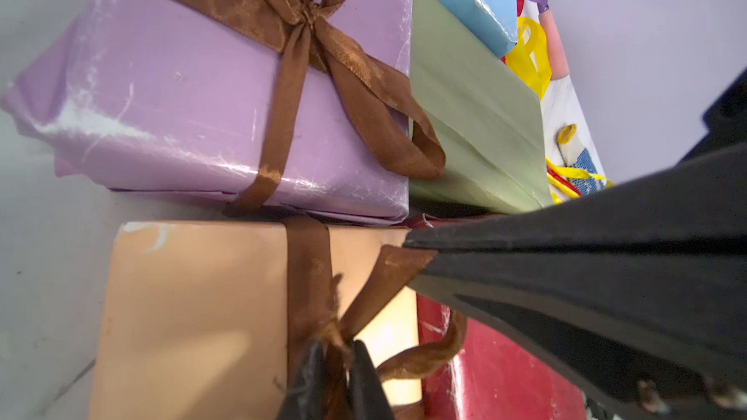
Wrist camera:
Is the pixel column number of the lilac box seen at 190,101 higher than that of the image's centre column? no
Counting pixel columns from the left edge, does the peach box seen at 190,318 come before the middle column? yes
